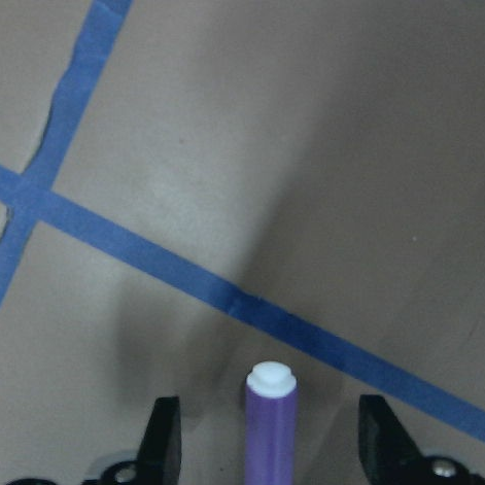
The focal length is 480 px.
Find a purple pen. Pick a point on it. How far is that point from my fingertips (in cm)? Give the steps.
Where the fingertips would meet: at (268, 420), depth: about 16.0 cm
Purple pen: at (271, 381), depth: about 14.8 cm
Forward = object depth - fingertip depth = 14.8 - 16.0 = -1.2 cm
Right of the fingertips: about 0.0 cm
Down from the fingertips: about -1.7 cm
Distance = sqrt(forward^2 + right^2 + down^2) = sqrt((-1.2)^2 + 0.0^2 + (-1.7)^2) = 2.1 cm
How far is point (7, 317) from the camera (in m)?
0.15
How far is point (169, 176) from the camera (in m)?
0.14
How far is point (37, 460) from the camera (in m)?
0.17
